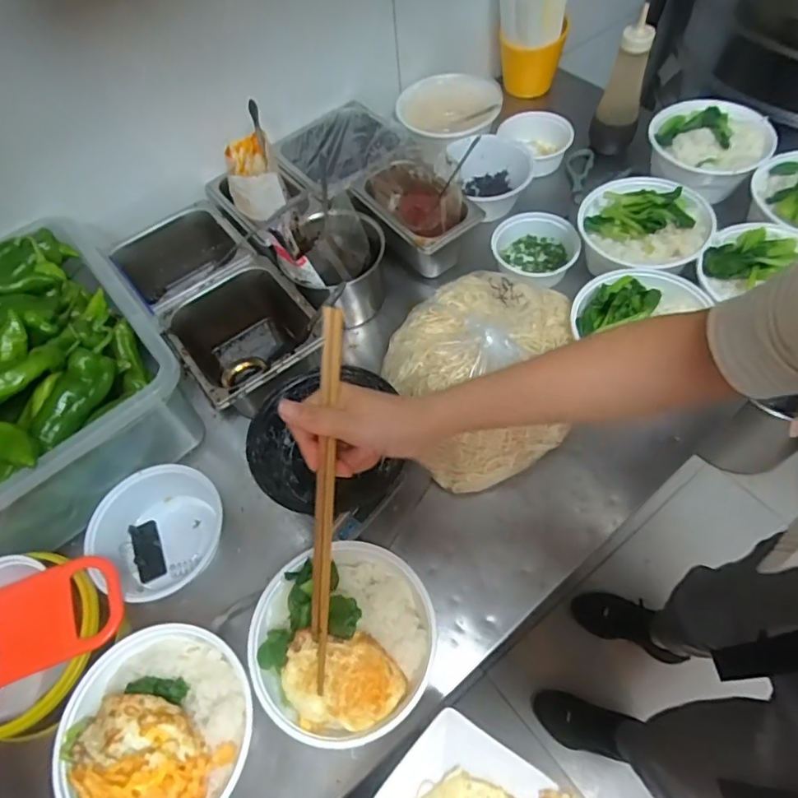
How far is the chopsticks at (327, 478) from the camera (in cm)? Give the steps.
Endpoints: (334, 306), (317, 691)
Actual size ≈ 31.1 cm
Apparent size = √((334 − 317)² + (691 − 306)²) = 385 px
Focal length ≈ 540 px
Depth = focal length × actual size / apparent size = 540 × 31.1 / 385 = 43.6 cm
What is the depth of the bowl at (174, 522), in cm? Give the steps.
Endpoints: (118, 569), (214, 484)
Actual size ≈ 14.1 cm
Apparent size = √((214 − 118)² + (569 − 484)²) = 128 px
Depth = focal length × actual size / apparent size = 540 × 14.1 / 128 = 59.5 cm
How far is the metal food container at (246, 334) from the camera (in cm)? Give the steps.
Endpoints: (190, 376), (298, 290)
Actual size ≈ 17.2 cm
Apparent size = √((298 − 190)² + (376 − 290)²) = 138 px
Depth = focal length × actual size / apparent size = 540 × 17.2 / 138 = 67.3 cm
